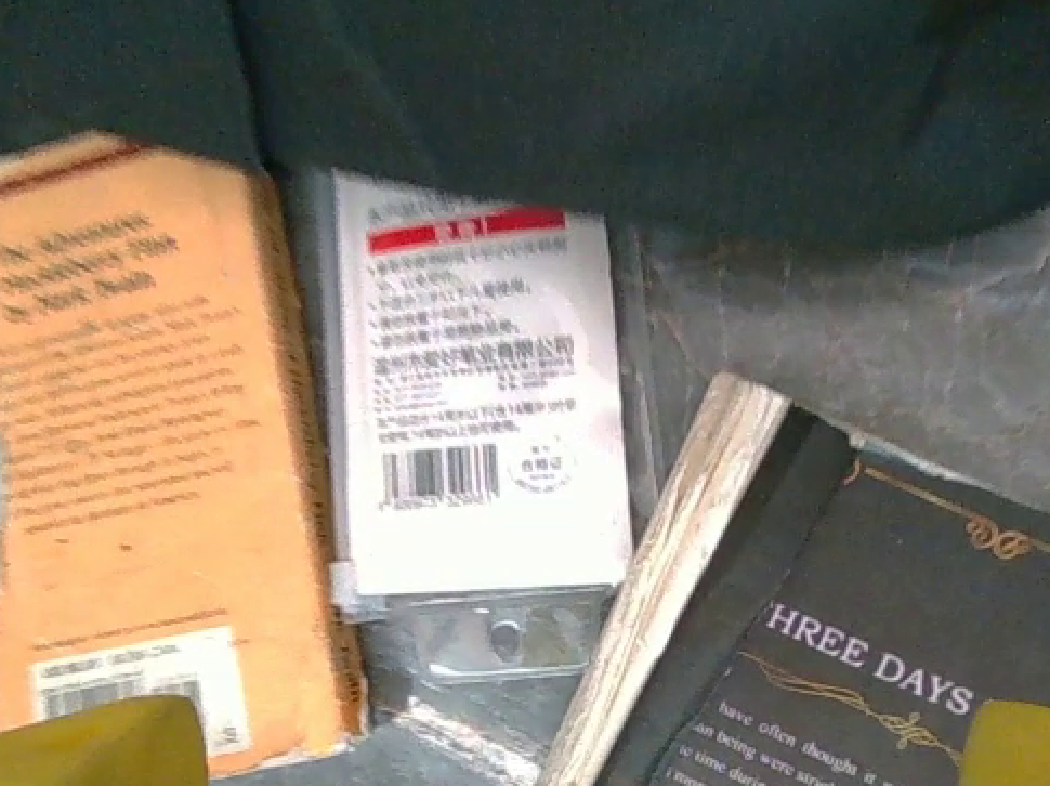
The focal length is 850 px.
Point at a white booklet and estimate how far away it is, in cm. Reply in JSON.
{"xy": [477, 397], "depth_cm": 21.5}
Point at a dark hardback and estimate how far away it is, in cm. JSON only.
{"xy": [921, 713], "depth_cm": 19.0}
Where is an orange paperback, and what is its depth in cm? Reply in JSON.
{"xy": [122, 408], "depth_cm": 22.4}
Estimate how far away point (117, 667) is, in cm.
21.9
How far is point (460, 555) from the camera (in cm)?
21.4
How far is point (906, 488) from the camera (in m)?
0.191
